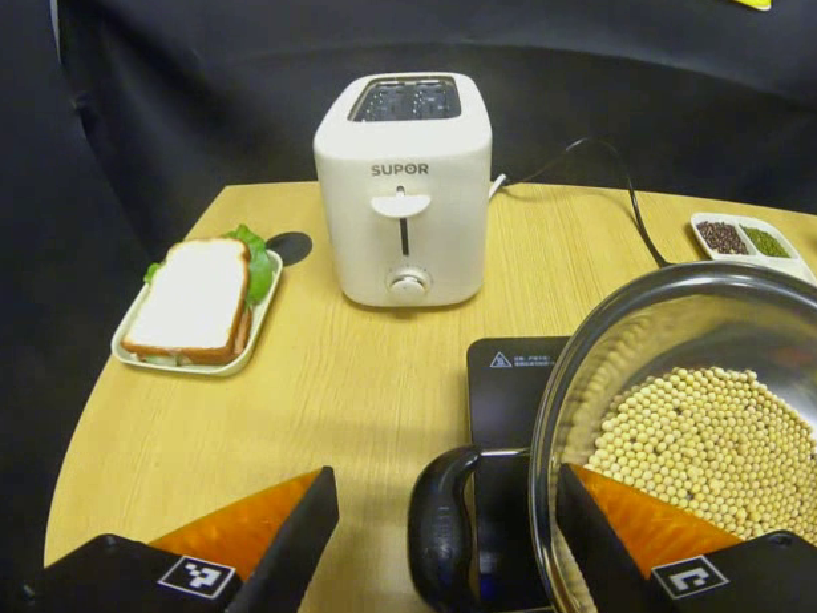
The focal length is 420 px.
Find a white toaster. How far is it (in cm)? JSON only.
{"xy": [403, 130], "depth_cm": 23.8}
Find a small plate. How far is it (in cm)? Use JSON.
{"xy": [168, 363], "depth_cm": 25.4}
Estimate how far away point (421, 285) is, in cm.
29.7
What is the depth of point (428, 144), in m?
0.23
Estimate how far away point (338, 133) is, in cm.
23.6
